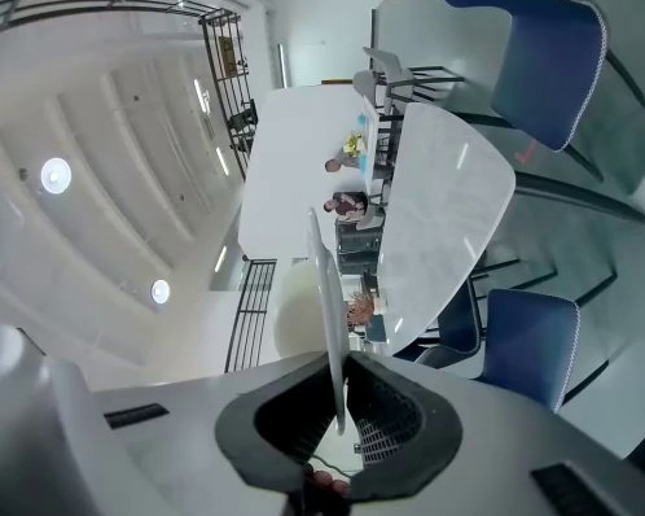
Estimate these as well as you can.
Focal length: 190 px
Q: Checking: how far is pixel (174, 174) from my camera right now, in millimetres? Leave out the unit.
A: 5627
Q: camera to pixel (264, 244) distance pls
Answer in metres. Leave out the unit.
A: 5.268
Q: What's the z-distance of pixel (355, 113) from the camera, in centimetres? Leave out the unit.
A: 261.3
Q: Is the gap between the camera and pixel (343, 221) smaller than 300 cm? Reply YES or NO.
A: NO.
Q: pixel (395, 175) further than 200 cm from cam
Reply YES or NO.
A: NO.
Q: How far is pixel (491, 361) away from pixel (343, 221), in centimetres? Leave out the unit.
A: 372.7
